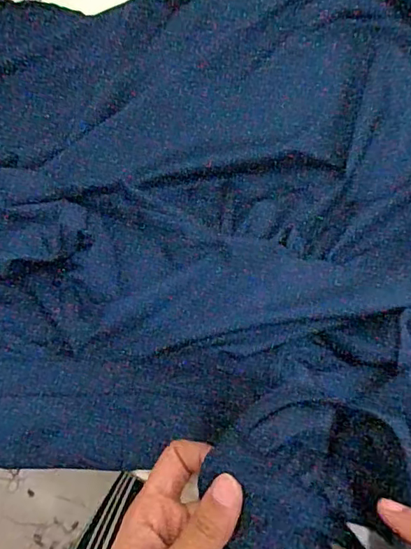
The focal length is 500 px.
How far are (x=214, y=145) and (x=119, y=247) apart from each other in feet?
0.43

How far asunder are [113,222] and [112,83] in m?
0.15

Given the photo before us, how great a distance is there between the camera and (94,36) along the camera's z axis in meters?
0.51

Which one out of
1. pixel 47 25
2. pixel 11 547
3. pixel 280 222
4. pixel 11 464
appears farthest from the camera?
pixel 11 547

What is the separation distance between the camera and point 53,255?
0.41m

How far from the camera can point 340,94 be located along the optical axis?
448 mm

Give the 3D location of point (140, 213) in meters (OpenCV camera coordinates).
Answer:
(-0.057, -0.053, 0.430)

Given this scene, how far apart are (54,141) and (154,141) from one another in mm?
90

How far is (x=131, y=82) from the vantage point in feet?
1.55

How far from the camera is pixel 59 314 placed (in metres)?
0.40

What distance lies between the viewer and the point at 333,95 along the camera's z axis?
450mm

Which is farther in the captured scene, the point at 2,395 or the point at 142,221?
the point at 142,221

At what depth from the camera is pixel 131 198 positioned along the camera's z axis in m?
0.43

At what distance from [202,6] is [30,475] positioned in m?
0.93

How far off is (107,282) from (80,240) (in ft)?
0.14

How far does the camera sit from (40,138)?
0.44 metres

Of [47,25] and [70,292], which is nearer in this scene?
[70,292]

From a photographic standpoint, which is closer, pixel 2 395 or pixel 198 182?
pixel 2 395

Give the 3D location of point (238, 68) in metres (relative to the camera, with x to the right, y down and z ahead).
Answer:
(0.031, -0.197, 0.471)

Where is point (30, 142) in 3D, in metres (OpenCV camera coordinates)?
(-0.158, -0.119, 0.442)

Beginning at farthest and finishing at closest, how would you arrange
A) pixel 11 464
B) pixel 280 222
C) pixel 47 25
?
pixel 47 25 → pixel 280 222 → pixel 11 464

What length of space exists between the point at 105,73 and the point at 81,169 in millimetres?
112

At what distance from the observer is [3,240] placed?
0.41 meters
